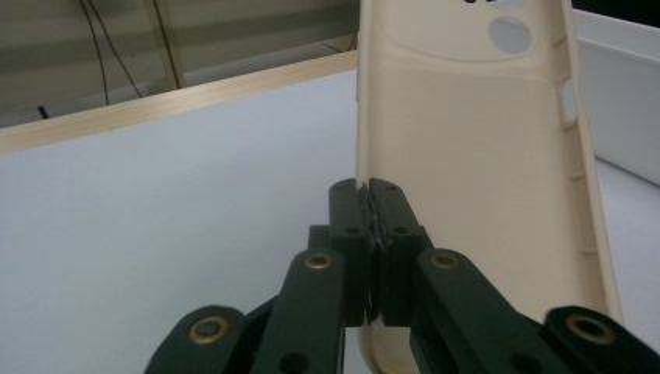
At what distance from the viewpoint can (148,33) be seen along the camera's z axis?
1.252m

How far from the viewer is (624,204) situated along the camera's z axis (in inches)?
10.89

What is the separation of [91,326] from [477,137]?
0.220 metres

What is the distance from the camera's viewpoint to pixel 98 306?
0.645ft

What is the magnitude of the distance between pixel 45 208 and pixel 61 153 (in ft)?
0.227

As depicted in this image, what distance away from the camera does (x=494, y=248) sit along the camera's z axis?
106mm

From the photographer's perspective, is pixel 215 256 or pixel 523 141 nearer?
pixel 523 141

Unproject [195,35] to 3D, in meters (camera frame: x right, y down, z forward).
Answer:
(-0.545, -0.615, 1.356)

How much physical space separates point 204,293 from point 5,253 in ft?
0.456

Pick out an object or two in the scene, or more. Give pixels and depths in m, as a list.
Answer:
- phone case [473,156]: 0.115 m

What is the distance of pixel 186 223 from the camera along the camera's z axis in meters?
0.245

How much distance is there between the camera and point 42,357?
0.176 m

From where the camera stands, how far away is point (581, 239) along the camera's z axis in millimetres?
109

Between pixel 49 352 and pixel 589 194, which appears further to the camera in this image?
pixel 49 352

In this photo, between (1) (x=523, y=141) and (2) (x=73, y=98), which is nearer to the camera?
(1) (x=523, y=141)

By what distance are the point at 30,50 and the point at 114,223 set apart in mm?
1250

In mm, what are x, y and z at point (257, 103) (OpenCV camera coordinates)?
(-81, -93, 374)

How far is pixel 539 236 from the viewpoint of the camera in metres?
0.108
